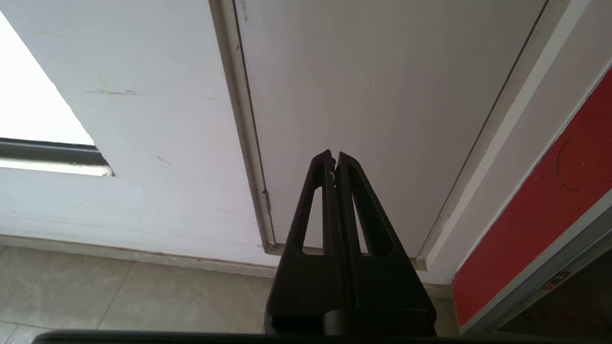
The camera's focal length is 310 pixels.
| distance camera to the tiled floor at (x=119, y=295) | 119.9 centimetres |
| the point at (x=201, y=180) camera distance | 85.9 centimetres |
| the point at (x=435, y=120) depth value | 65.9 centimetres |
| depth of the point at (x=465, y=109) | 63.1 centimetres |
